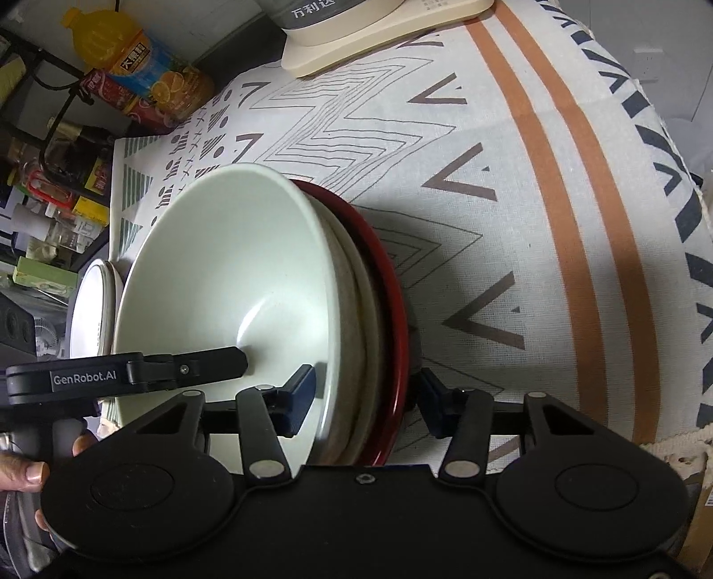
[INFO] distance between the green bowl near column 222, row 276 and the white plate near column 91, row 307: 34.9 cm
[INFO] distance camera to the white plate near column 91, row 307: 34.9 cm
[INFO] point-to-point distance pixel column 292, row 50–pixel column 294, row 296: 28.1 cm
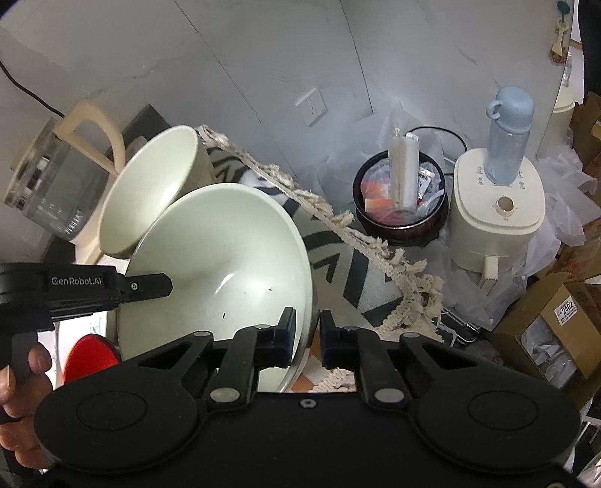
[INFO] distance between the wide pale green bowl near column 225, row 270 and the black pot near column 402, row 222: 49.5 cm
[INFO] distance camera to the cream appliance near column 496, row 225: 41.4 cm
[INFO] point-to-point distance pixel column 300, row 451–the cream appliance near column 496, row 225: 50.8 cm
